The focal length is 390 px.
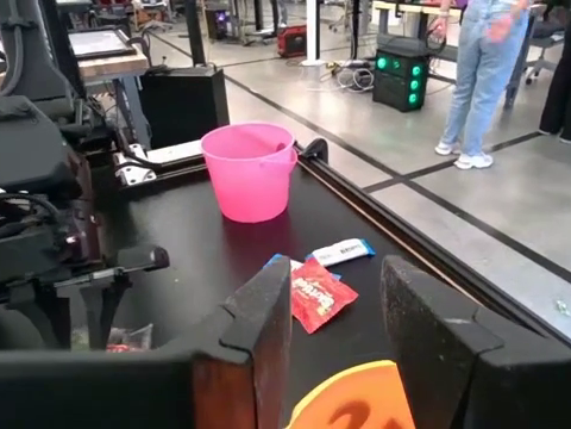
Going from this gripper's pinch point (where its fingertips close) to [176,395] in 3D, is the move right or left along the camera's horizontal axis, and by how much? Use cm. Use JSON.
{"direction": "left", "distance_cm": 2.5}

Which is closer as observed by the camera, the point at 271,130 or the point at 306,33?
the point at 271,130

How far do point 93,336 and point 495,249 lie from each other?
1906 millimetres

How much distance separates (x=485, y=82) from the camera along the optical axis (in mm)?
2283

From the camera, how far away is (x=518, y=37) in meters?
2.121

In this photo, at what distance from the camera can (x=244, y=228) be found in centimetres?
60.4

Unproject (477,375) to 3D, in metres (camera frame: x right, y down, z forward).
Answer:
(0.030, 0.025, 0.059)

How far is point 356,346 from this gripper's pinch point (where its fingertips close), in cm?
33.1

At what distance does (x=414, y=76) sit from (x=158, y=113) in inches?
85.80

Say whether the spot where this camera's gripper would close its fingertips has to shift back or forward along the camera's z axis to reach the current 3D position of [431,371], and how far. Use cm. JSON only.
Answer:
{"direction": "back", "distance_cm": 3.3}

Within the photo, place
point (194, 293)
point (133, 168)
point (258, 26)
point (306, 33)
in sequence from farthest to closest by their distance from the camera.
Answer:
point (258, 26)
point (306, 33)
point (133, 168)
point (194, 293)

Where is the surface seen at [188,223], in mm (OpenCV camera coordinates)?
(-154, 14, 622)

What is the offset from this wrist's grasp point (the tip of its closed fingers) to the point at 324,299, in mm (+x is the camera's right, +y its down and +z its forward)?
(31, 82, 343)

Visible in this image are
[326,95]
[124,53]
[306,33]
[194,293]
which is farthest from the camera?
[306,33]

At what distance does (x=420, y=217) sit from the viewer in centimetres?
209.9

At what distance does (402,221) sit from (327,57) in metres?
5.022

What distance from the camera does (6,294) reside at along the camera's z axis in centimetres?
35.1

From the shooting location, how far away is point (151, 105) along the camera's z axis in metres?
2.813

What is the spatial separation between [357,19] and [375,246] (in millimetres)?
4426

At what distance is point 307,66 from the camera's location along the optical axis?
4797 mm

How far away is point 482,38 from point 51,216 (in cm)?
247.4

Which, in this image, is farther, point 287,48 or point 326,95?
point 287,48

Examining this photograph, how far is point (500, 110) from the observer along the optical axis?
346.1 cm

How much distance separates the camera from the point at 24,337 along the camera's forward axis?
1.459 ft

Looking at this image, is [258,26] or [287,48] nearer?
[287,48]

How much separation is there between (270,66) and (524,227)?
13.184 feet

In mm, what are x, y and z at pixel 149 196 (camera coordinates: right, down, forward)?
(-244, -33, 703)
